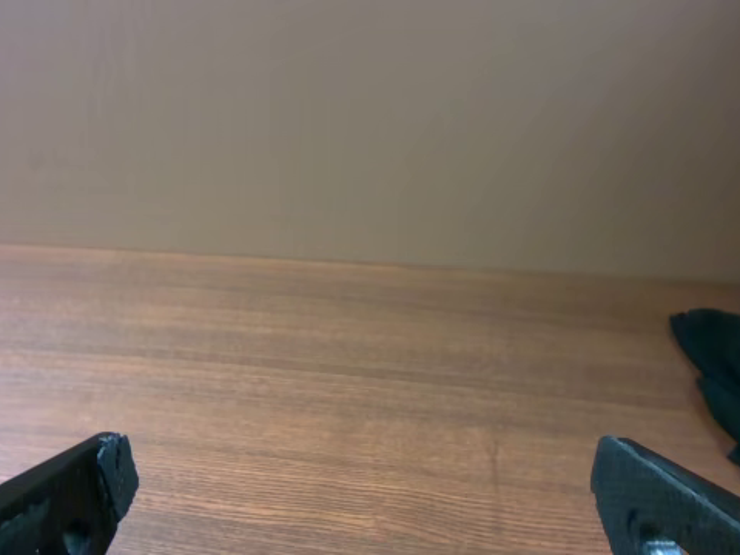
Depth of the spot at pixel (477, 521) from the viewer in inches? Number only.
12.0
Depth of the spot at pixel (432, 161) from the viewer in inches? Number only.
22.6
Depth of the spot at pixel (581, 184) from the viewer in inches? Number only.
22.7
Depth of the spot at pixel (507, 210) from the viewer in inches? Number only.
23.5
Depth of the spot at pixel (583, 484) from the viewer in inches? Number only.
13.1
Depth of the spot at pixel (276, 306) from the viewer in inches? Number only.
21.2
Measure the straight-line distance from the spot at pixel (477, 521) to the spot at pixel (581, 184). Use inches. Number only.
16.3
